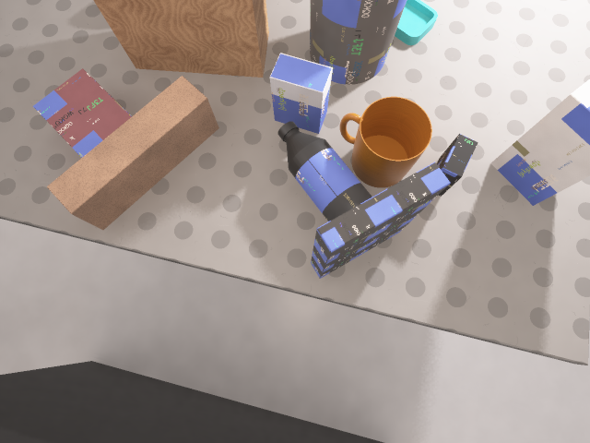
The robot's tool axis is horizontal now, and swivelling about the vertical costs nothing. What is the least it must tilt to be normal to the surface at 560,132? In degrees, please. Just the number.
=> 0
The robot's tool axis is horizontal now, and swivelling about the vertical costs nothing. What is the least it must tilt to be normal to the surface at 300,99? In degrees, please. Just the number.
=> 0
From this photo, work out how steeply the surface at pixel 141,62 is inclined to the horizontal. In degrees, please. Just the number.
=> 90
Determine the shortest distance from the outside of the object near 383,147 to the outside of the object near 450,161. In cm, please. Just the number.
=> 3.2
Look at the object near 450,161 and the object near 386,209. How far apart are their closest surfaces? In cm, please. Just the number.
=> 7.3
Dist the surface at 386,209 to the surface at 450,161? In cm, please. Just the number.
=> 20.1
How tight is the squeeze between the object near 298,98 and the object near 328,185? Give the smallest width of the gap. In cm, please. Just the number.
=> 1.4
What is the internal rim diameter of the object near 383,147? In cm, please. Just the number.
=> 9.2
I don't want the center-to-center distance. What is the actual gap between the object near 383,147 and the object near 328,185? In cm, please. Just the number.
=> 1.6
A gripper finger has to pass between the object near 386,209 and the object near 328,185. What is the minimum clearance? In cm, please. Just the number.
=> 0.5
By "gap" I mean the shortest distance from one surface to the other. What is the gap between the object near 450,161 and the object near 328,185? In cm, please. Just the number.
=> 8.9
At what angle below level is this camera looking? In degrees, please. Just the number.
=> 74
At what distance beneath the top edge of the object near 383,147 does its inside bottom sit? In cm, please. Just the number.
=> 9.7
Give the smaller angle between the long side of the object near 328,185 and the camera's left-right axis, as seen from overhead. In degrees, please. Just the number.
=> 55
